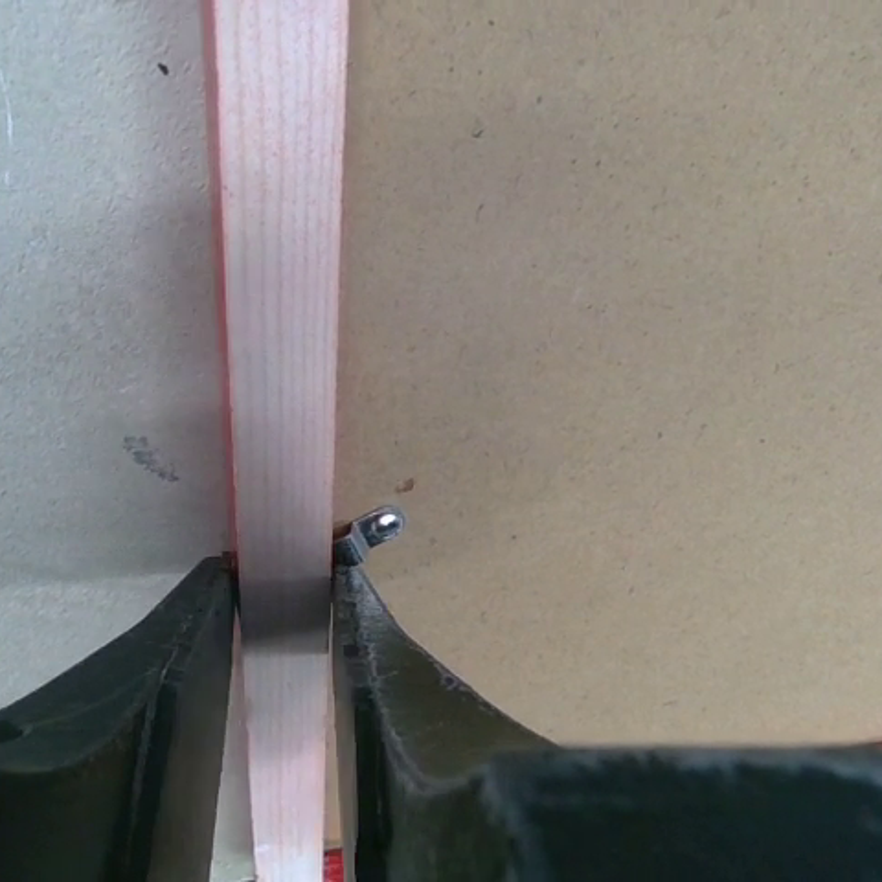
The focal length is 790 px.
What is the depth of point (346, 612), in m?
0.12
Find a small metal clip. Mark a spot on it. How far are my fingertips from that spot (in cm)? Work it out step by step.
Where the fingertips would meet: at (284, 578), depth: about 14.8 cm
Small metal clip: at (370, 531), depth: about 15.6 cm
Forward = object depth - fingertip depth = 15.6 - 14.8 = 0.8 cm
Right of the fingertips: about 1.7 cm
Down from the fingertips: about -0.8 cm
Straight-line distance = sqrt(forward^2 + right^2 + down^2) = sqrt(0.8^2 + 1.7^2 + (-0.8)^2) = 2.0 cm
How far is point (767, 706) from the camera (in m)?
0.23
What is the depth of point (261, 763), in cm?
17.2
